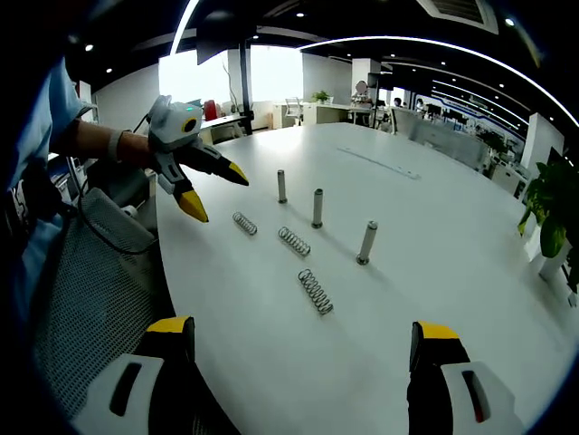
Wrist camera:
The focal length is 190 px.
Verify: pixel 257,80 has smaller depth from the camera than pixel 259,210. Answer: No
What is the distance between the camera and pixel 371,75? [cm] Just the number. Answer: 245.2
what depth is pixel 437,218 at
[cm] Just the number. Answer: 29.8
